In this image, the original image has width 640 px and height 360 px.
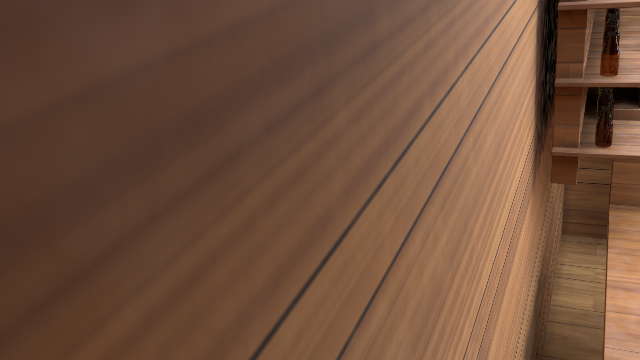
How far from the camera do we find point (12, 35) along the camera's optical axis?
0.19 metres

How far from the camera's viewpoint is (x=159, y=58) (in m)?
0.26

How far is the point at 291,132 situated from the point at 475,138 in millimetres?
605

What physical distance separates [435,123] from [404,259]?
0.17 m

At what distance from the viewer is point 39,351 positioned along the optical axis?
0.690ft

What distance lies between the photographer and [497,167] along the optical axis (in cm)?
114.2

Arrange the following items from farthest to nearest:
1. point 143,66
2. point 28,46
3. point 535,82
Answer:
point 535,82 > point 143,66 > point 28,46

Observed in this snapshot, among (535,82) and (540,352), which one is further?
(540,352)

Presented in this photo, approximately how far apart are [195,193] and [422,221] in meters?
0.42

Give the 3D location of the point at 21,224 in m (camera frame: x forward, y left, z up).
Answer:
(0.200, 0.098, -0.015)

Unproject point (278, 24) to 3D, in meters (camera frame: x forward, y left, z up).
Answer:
(0.346, 0.024, 0.088)

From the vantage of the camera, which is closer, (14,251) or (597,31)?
(14,251)

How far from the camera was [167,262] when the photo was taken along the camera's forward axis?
0.27m

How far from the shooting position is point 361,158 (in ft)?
1.58

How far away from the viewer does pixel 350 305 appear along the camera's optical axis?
484 millimetres

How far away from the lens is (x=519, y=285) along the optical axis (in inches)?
65.34

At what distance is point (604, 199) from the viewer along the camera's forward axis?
11.513 ft

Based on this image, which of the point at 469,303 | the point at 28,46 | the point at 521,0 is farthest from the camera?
the point at 521,0

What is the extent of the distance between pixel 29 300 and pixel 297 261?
0.20 metres

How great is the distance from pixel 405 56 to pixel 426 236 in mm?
220

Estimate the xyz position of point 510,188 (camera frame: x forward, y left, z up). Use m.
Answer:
(1.338, -0.419, -0.019)

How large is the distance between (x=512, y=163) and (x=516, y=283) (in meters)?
0.40

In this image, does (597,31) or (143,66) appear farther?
(597,31)
